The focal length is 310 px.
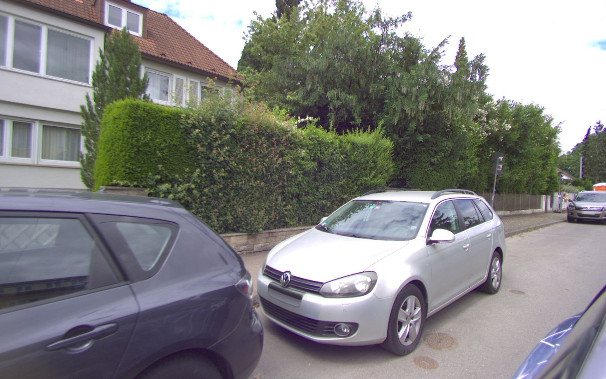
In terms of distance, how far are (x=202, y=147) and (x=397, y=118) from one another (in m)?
7.98

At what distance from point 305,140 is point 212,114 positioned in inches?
82.5

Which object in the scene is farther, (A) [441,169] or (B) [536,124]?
(B) [536,124]

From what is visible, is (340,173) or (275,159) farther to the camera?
(340,173)

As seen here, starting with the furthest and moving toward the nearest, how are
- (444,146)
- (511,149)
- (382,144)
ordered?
(511,149)
(444,146)
(382,144)

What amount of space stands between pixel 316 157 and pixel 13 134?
10082 mm

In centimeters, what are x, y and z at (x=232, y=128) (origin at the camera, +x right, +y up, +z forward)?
(-123, 102, 580)

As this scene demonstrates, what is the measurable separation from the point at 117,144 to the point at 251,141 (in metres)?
2.26

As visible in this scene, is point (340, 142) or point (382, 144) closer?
point (340, 142)

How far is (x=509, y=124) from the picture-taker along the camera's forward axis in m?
12.9

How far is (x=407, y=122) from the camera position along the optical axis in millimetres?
9992

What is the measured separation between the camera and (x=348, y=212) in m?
4.40

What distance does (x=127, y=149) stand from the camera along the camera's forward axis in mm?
4734

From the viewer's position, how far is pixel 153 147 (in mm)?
4919

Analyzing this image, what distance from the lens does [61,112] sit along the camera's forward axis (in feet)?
34.9

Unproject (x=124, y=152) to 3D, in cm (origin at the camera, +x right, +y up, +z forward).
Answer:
(-263, 48, 473)

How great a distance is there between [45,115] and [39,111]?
18cm

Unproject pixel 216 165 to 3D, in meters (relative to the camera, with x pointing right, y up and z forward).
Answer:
(-1.48, 0.35, 5.62)

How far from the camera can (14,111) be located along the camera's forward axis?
989cm

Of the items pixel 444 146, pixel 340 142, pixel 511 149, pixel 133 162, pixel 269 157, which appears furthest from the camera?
pixel 511 149

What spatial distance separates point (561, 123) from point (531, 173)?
425 cm

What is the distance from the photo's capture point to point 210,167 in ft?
18.3

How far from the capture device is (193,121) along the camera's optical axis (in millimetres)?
5299
